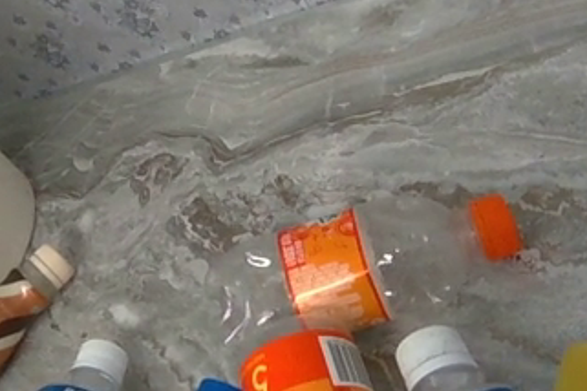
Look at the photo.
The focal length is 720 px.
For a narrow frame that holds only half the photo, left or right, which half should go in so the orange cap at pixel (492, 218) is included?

right

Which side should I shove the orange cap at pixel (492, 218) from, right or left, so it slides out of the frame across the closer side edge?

left

